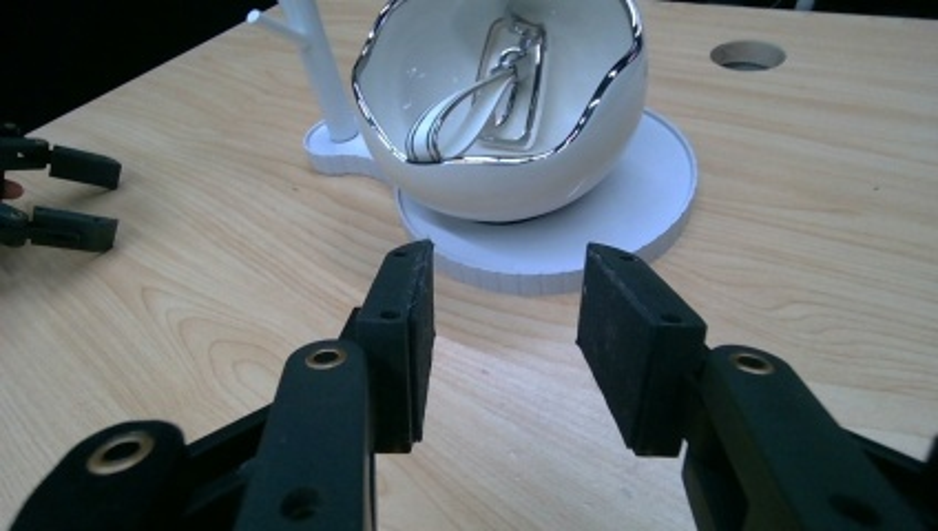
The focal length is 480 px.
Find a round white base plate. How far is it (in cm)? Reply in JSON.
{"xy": [523, 257], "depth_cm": 23.0}
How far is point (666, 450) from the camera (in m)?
0.080
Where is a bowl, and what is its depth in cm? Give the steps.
Position in the image: (498, 82)
Opposite edges: (359, 111), (640, 111)
Span in pixels = 640 − 359 = 281 px
Actual span ≈ 12.1 cm
Distance from the camera = focal length × actual span ÷ span in pixels = 480 × 12.1 ÷ 281 = 20.7 cm
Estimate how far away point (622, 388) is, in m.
0.084
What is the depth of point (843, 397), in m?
0.177
